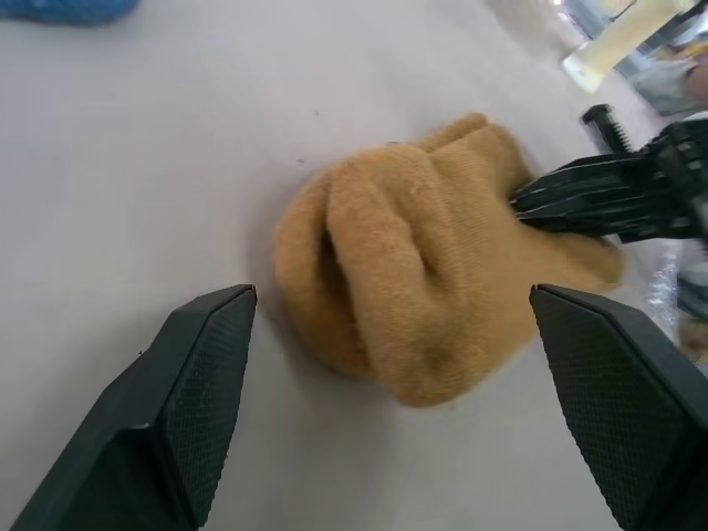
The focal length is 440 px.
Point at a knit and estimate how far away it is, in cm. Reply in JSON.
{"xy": [409, 266], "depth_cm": 10.8}
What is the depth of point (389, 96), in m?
0.20
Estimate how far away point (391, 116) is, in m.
0.19
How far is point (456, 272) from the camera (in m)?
0.12
